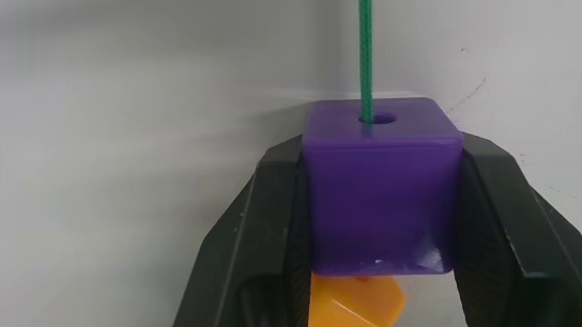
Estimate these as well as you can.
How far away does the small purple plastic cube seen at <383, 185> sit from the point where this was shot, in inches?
3.0 inches
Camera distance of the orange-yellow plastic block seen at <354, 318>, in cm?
9.5 centimetres
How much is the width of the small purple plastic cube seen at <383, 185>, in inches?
1.1 inches
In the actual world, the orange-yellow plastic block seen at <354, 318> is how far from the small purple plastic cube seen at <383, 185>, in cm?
3.9 centimetres
